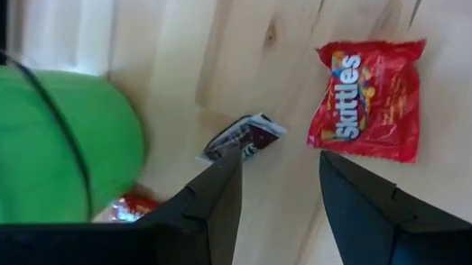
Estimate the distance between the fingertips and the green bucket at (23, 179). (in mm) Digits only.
125
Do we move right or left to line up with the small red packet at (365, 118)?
right
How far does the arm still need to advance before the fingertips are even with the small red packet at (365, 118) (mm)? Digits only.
74
